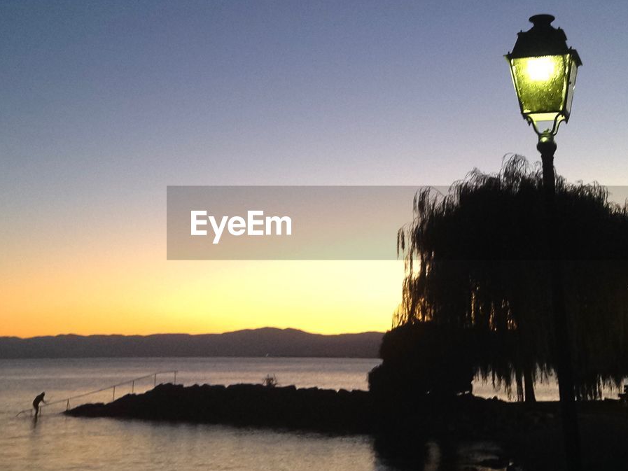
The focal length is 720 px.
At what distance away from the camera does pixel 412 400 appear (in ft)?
177

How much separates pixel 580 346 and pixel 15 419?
6360 centimetres

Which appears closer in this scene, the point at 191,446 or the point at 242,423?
the point at 191,446

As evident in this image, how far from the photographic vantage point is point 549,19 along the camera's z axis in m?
7.47

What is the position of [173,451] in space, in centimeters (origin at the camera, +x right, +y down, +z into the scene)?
(-930, 1424, 4798)

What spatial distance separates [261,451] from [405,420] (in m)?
12.4

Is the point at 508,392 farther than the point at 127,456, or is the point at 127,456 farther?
the point at 127,456

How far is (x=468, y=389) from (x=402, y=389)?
4809 mm

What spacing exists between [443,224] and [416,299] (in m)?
3.08

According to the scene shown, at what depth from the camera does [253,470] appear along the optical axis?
3846 cm

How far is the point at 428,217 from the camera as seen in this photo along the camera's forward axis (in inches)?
1106

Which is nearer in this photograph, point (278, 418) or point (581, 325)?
point (581, 325)

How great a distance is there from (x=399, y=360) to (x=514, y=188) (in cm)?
2912

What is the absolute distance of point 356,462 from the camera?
39.7m

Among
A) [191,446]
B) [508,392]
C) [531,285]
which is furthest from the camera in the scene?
[191,446]

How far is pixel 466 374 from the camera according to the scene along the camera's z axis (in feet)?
167

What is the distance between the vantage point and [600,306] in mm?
27089

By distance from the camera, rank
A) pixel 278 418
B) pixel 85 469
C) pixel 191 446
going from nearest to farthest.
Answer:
pixel 85 469 → pixel 191 446 → pixel 278 418

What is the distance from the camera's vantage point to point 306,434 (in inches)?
2157

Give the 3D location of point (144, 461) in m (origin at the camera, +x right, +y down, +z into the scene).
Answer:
(-10.06, 13.42, 43.10)

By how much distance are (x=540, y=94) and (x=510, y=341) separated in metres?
20.6

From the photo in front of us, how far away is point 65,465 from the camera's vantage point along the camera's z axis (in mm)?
42431

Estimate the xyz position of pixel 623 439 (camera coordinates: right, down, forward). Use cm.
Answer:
(1069, 706, 2537)
